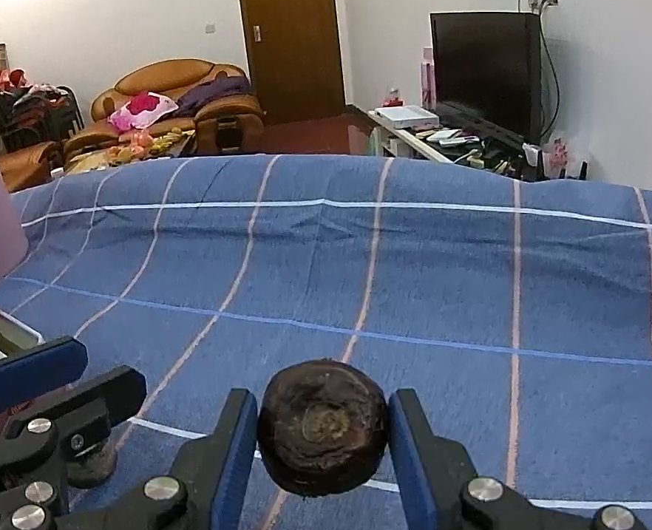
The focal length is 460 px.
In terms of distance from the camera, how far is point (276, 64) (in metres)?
4.028

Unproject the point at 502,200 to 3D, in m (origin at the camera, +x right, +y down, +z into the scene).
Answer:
(0.109, -0.040, 0.265)

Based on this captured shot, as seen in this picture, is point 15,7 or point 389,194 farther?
point 15,7

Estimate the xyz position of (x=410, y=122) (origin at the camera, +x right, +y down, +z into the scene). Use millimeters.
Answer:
(384, -649, 1968)

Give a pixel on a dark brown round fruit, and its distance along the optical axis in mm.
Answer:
(323, 453), 106 mm

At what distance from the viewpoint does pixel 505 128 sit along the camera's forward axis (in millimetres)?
1498

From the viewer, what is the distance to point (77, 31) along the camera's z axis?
337.9 centimetres

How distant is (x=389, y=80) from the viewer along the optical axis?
314.9cm

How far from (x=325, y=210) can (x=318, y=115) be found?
169.47 inches

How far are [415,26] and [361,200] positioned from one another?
8.563 feet

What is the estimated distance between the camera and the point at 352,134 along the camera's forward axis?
377.6cm

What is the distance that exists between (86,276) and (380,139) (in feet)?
7.127

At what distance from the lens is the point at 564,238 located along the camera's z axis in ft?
0.801

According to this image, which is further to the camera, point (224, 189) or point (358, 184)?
point (224, 189)

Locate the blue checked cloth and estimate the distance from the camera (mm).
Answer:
(462, 294), 258 mm

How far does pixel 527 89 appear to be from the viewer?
1.306 metres

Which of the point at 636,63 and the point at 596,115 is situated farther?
the point at 596,115

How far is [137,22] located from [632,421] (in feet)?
14.668

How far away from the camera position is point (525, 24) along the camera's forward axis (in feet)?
3.938
